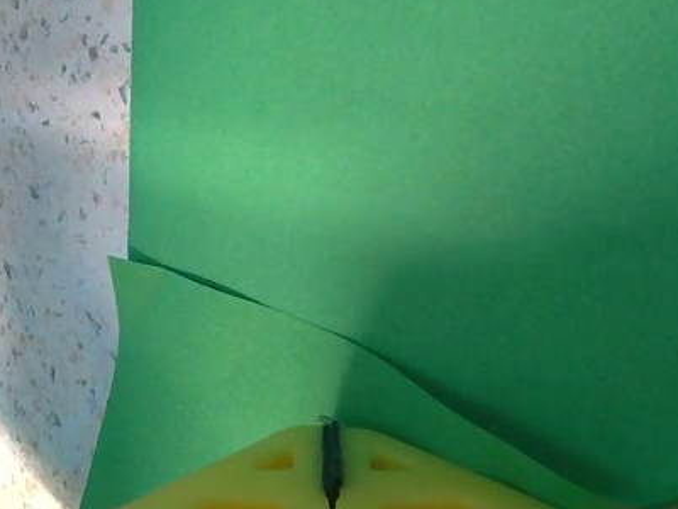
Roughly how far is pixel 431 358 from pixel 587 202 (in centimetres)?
2.8

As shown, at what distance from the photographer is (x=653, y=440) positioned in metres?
0.069

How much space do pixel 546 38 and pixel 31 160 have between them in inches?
4.73

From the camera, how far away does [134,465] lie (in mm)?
135

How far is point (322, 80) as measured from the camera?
0.291 ft

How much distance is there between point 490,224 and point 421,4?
0.089 ft

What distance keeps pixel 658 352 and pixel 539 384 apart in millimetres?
14

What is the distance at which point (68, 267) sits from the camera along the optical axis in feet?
0.469

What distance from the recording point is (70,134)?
0.134m

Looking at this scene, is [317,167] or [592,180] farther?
[317,167]

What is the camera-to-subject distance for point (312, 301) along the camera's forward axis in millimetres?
96

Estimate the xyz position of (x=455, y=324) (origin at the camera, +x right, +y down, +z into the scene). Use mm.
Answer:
(14, 8, 81)

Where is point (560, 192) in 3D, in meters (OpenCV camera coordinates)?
(0.023, -0.007, 0.070)

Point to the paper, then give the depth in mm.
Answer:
[460, 58], 75 mm

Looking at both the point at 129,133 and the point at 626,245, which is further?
the point at 129,133

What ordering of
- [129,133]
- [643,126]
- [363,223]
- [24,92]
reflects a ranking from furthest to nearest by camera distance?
[24,92] → [129,133] → [363,223] → [643,126]

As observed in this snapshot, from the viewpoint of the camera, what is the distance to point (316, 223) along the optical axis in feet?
0.306

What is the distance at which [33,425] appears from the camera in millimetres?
167
